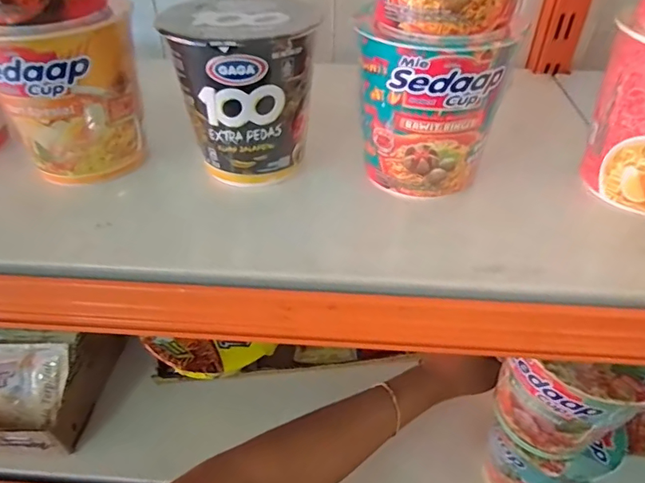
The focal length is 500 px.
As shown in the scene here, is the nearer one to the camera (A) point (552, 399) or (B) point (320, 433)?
(A) point (552, 399)

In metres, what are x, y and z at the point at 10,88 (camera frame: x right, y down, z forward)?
(-0.198, -0.097, 0.315)

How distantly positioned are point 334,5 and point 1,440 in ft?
1.877

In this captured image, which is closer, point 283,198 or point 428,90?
point 428,90

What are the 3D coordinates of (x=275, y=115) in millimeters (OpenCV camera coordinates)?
(-31, -83, 326)

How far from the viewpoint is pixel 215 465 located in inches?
14.44

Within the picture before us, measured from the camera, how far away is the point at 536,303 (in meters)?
0.290

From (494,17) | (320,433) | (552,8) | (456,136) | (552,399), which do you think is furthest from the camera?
(552,8)

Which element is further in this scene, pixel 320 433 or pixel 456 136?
pixel 320 433

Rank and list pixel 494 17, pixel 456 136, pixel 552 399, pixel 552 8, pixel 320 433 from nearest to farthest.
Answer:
pixel 494 17, pixel 456 136, pixel 552 399, pixel 320 433, pixel 552 8

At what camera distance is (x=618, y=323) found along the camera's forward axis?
0.285 m

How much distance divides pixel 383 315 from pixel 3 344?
45.8 centimetres

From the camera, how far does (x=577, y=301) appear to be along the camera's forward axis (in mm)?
289

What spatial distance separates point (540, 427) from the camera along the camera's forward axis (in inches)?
14.83

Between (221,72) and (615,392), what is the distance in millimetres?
323

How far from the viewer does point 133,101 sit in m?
0.354

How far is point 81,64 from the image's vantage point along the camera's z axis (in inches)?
12.12

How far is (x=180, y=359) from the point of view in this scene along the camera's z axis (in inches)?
19.94

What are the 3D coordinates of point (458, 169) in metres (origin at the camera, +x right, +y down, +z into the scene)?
(0.092, -0.049, 0.334)

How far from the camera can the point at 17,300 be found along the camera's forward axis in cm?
31.3

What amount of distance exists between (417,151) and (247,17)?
13.9 centimetres

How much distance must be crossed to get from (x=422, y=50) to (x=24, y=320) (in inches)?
11.75

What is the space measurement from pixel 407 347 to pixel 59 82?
27.0 cm
